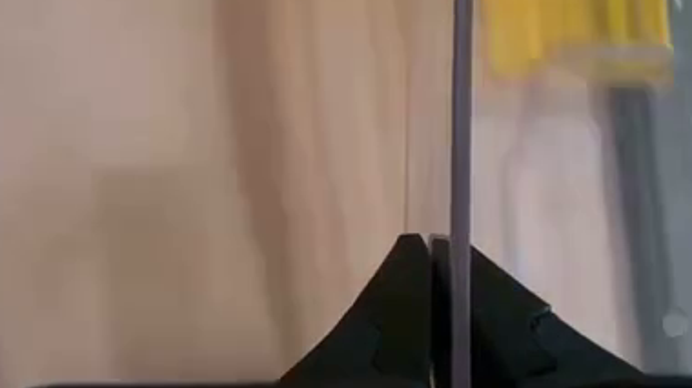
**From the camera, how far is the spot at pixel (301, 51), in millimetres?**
333 mm.

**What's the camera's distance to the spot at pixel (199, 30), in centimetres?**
31.1 cm.

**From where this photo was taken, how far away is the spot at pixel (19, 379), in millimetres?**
276 mm.

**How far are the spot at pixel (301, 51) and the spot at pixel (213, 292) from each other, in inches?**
5.5 in.

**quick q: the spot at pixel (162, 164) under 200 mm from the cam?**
No.

